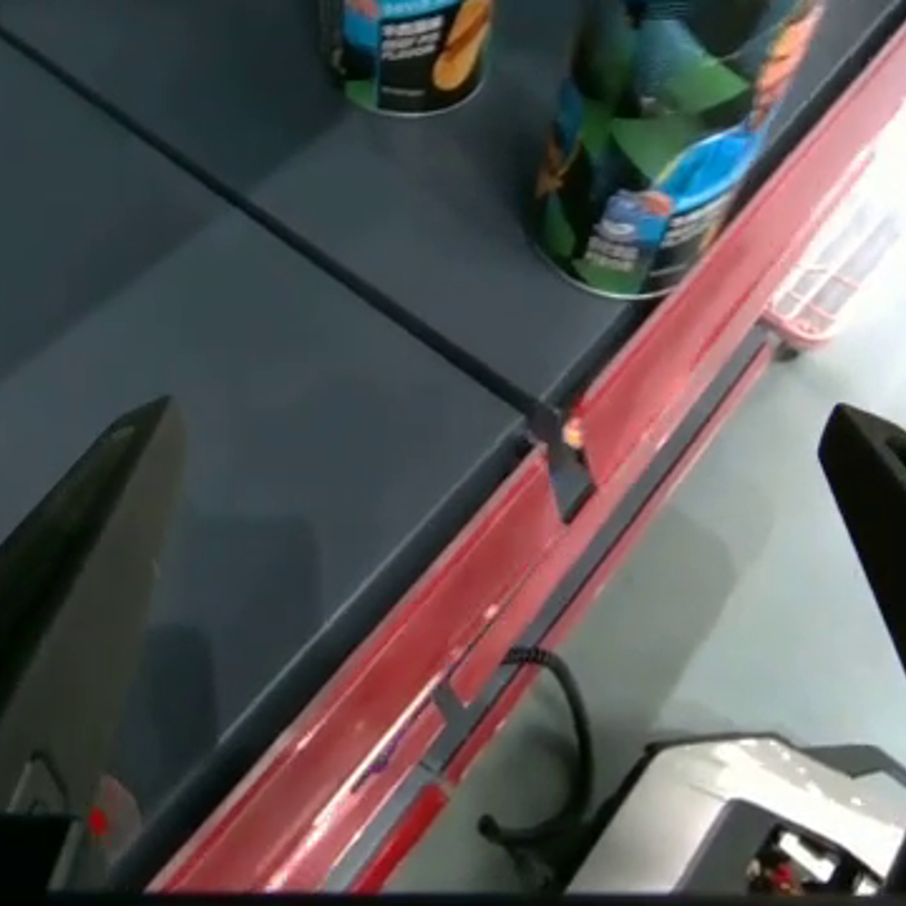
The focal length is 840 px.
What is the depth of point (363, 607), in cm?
23.9
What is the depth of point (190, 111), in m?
0.326
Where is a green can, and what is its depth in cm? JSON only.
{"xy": [685, 64], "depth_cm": 22.2}
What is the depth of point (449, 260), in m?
0.300
